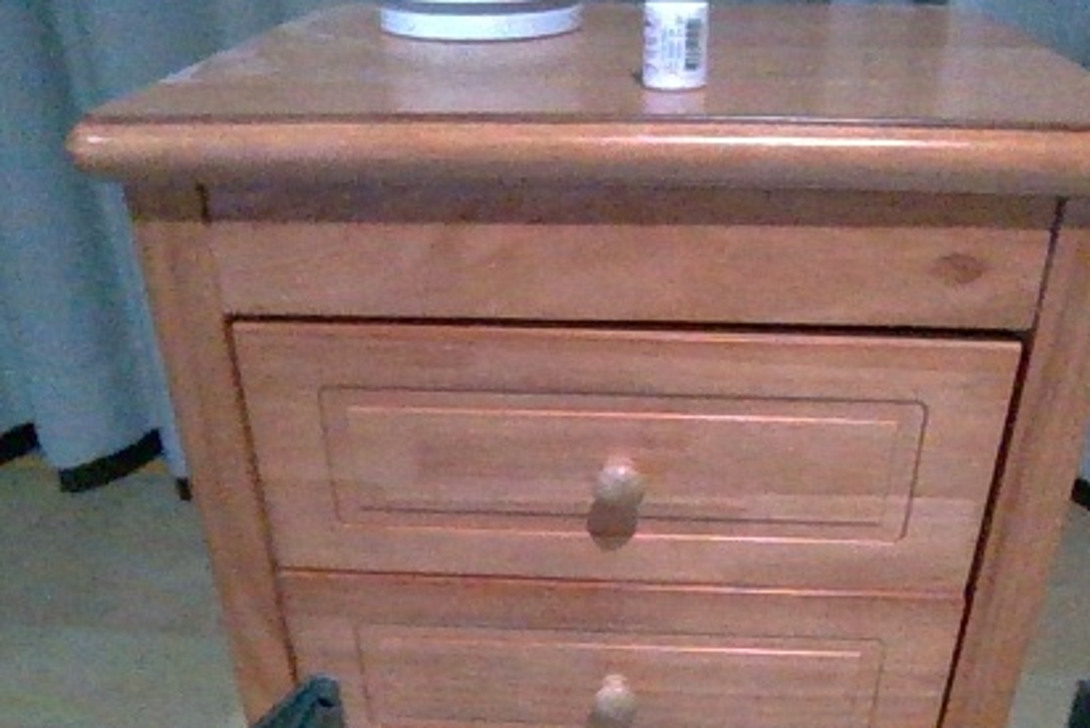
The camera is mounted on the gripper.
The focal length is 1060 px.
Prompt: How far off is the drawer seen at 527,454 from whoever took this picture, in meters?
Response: 0.536 m.

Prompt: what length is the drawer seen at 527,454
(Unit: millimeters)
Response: 374 mm.

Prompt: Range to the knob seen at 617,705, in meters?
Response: 0.615 m.

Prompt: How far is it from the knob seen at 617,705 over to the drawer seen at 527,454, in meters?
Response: 0.171 m.

